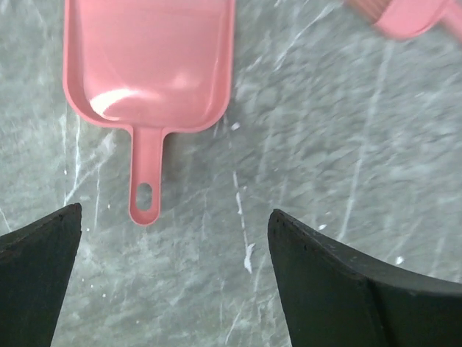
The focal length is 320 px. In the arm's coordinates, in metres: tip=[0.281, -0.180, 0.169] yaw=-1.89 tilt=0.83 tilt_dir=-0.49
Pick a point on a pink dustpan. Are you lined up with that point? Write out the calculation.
Pink dustpan: pixel (148, 63)
Going straight down, the gripper lands at: (155, 185)
Offset right in the image ≈ -0.004 m
Offset up in the image ≈ 0.108 m
Image right, in the arm's axes = (cos(yaw), sin(yaw)) = (cos(-1.89), sin(-1.89)) = (-0.314, -0.949)
Image up, in the arm's axes = (-sin(yaw), cos(yaw)) = (0.949, -0.314)
Move = offset right × image right + offset up × image up = -0.004 × (-0.314, -0.949) + 0.108 × (0.949, -0.314) = (0.104, -0.030) m
New position = tip + move = (0.281, -0.180) + (0.104, -0.030) = (0.385, -0.210) m
Distance to move = √(0.104² + (-0.030)²) = 0.108 m
Lined up (within 0.02 m)? 0.108 ≥ 0.02, so no
